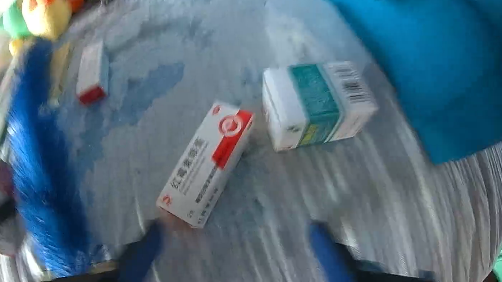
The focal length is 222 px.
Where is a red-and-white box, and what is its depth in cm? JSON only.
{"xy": [208, 160], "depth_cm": 12.1}
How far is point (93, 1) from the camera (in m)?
0.246
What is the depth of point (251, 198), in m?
0.130
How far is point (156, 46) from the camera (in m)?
0.180
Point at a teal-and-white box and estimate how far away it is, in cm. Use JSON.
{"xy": [318, 103], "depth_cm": 10.7}
